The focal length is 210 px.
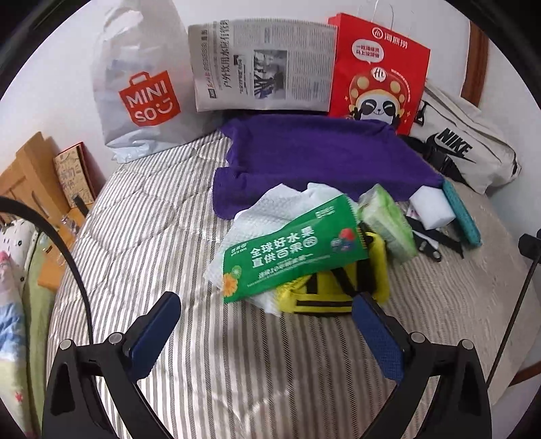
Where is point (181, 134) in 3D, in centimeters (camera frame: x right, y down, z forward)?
(-15.8, -18.3, 32.8)

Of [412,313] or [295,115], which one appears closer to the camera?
[412,313]

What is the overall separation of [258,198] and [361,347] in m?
0.183

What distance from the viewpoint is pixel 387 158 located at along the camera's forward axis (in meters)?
0.329

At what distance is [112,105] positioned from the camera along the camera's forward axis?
0.716 ft

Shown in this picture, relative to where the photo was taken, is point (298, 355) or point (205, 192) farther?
point (205, 192)

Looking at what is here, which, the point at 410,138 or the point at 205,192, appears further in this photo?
the point at 410,138

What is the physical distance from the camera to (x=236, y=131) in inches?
11.90

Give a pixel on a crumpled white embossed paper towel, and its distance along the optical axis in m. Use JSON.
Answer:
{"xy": [267, 209], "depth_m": 0.176}

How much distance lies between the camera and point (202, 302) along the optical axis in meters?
0.172

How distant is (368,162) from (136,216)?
1.210 feet

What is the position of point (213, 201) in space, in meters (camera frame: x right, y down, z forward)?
(-0.060, -0.037, 0.224)

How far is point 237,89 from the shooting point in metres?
0.301

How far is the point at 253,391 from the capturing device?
126 mm

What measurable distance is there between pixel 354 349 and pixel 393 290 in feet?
0.251

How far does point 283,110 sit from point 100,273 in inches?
15.99

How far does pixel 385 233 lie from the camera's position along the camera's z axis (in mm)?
173

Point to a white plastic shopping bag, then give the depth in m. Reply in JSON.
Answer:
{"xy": [135, 84], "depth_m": 0.201}

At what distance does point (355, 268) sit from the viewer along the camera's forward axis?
0.174m

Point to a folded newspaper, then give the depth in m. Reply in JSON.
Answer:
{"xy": [264, 64], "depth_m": 0.283}
